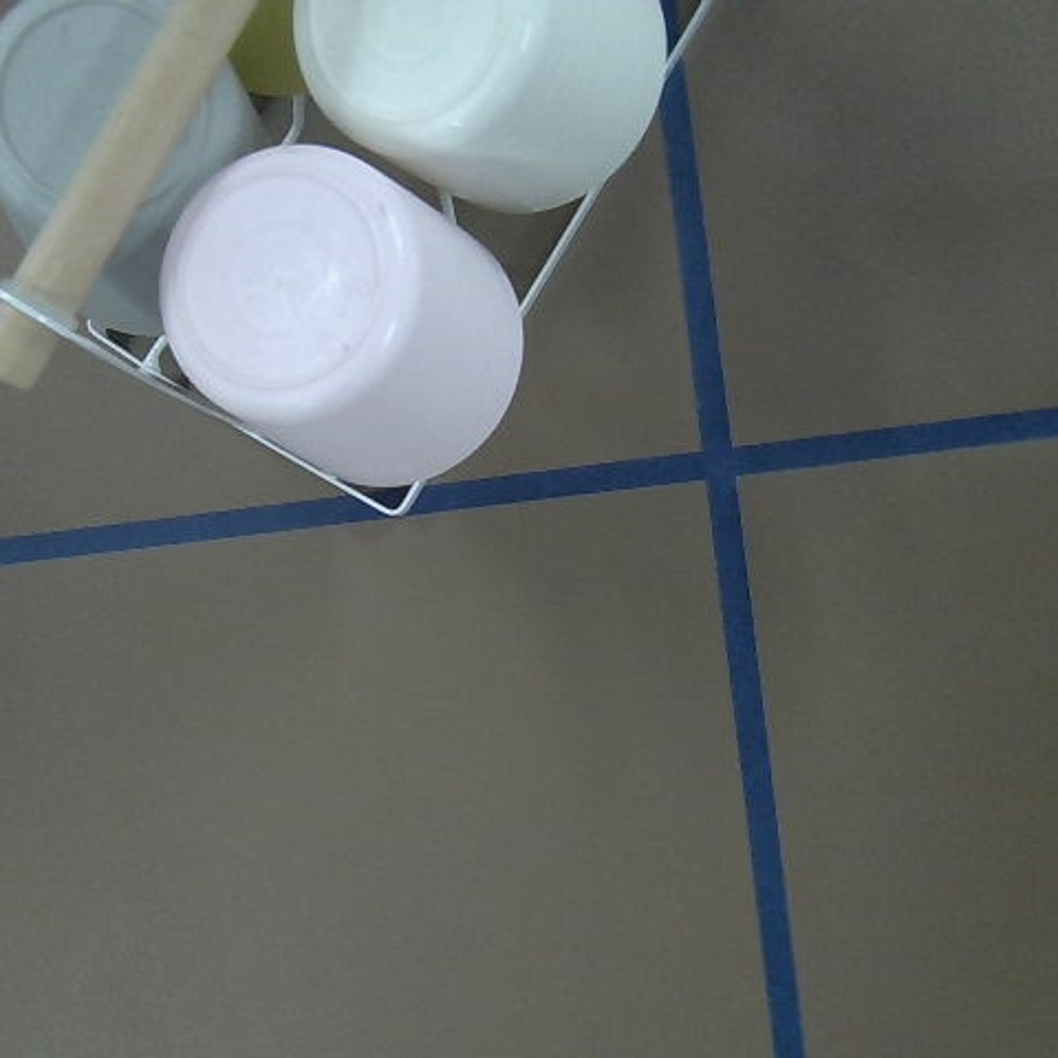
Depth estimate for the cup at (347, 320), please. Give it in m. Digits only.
0.207
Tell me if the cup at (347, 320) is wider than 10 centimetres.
no
